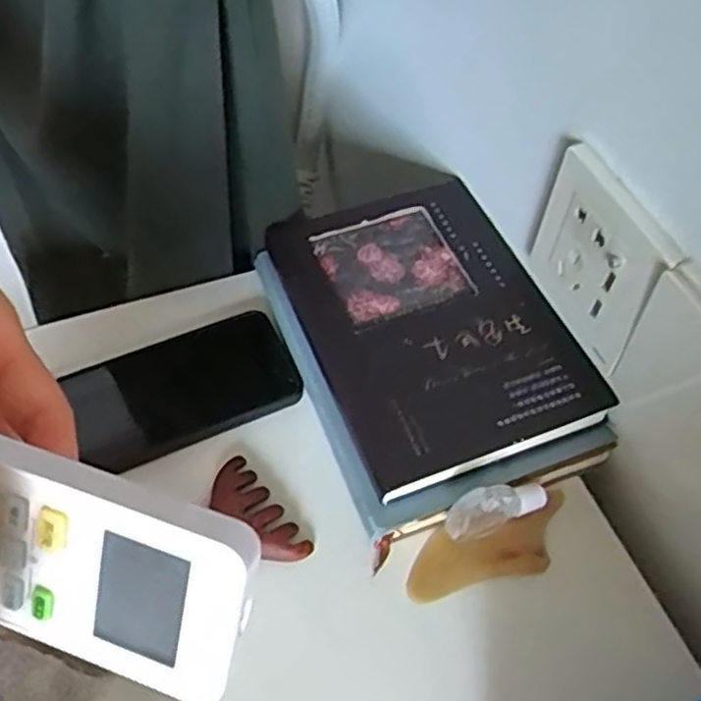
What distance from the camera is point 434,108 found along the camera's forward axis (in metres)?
0.54

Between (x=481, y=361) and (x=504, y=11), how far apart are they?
203 millimetres

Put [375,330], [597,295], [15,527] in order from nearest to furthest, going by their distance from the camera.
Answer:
[15,527] → [597,295] → [375,330]

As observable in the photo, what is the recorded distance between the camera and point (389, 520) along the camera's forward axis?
0.37m

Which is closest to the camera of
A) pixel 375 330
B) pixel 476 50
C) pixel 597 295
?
pixel 597 295

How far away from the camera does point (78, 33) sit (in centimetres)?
35.6

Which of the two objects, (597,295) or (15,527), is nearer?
(15,527)

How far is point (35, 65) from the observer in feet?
1.27

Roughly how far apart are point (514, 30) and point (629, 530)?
29.3 centimetres

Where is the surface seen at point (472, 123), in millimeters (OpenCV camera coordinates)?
(84, -156, 494)

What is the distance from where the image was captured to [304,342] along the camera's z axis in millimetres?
428

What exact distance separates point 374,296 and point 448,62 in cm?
19.5

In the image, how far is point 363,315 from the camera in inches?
16.72

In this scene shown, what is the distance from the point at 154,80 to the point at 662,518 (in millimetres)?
354

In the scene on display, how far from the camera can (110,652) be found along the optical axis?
204 millimetres

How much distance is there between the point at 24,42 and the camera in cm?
38.6

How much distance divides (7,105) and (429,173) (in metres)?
0.31

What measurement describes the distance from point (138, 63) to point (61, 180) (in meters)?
0.15

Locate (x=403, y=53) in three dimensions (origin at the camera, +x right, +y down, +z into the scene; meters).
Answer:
(0.041, -0.234, 0.568)

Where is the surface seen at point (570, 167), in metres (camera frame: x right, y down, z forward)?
(0.109, -0.090, 0.356)

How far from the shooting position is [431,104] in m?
0.54

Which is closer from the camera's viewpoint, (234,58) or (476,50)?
(234,58)

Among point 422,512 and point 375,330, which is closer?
point 422,512
